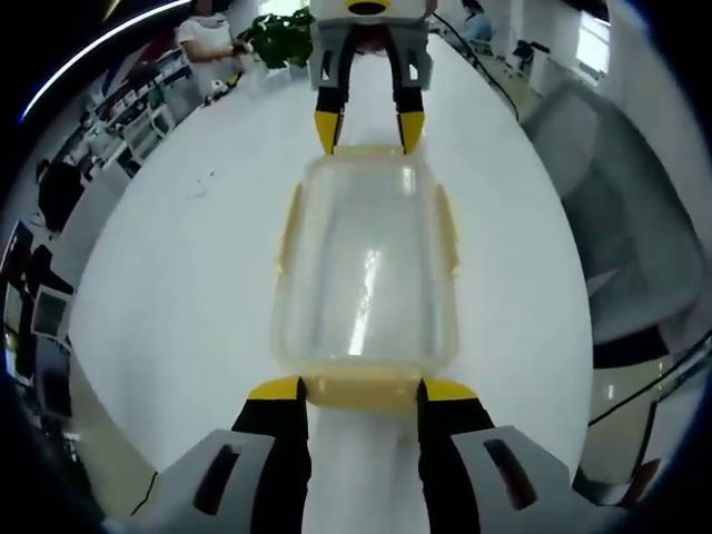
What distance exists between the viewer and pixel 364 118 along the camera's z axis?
1.215 feet

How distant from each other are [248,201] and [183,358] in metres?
0.231

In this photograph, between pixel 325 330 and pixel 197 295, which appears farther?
pixel 197 295

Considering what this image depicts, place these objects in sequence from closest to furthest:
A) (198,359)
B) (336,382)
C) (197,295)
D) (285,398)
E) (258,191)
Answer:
(285,398) < (336,382) < (198,359) < (197,295) < (258,191)

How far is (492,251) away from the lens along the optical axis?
0.224 metres

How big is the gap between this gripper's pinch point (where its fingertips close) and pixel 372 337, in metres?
0.055

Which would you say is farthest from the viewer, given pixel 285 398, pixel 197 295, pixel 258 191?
pixel 258 191

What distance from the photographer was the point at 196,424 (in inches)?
6.71

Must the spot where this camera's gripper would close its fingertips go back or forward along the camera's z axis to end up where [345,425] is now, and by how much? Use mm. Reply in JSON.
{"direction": "forward", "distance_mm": 44}

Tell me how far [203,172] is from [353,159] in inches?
14.51

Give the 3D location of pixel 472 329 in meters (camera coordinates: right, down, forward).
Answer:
(0.099, 0.056, 0.192)

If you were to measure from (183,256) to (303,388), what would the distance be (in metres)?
0.304

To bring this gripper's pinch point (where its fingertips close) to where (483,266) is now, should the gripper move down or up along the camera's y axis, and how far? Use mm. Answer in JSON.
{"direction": "up", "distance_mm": 52}

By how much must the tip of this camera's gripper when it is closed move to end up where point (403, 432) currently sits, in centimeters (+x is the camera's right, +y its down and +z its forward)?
(3.7, 8.6, 3.6)

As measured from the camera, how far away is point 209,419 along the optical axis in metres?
0.173

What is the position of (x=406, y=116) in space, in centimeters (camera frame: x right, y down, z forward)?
(3.7, -12.6, 16.6)

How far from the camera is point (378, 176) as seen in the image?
220mm

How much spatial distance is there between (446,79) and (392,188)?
53.8cm

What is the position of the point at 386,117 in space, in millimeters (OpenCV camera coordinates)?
(44, -272, 364)

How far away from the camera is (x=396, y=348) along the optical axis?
174 mm

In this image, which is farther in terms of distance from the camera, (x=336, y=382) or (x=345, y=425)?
(x=345, y=425)

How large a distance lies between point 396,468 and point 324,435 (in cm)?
7.0

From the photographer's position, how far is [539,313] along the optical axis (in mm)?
187

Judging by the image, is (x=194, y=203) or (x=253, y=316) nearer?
(x=253, y=316)

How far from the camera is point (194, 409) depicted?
178 mm

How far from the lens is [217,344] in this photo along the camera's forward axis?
0.698 feet

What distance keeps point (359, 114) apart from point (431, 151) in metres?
0.178
